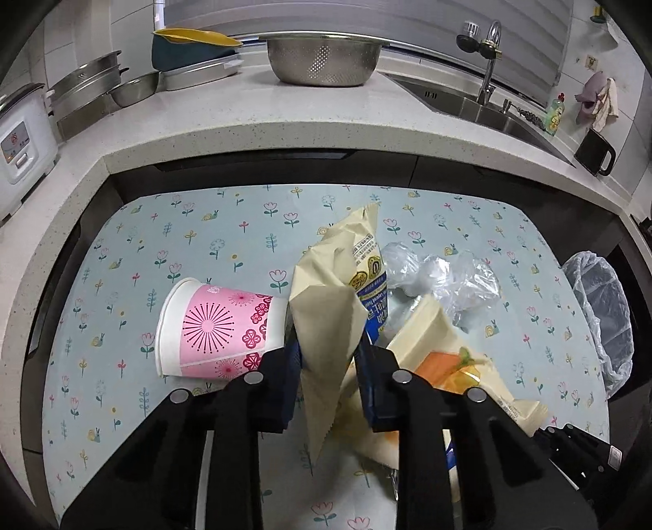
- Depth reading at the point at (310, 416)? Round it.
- about 11 centimeters
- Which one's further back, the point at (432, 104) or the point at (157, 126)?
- the point at (432, 104)
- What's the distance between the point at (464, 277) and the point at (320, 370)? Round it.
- about 13 centimeters
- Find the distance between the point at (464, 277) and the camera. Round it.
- about 17 centimeters
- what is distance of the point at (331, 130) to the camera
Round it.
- about 29 centimeters
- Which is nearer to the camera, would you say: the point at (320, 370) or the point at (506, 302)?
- the point at (320, 370)
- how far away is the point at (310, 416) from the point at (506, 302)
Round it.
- about 23 centimeters
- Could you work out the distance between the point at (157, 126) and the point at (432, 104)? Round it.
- about 81 centimeters
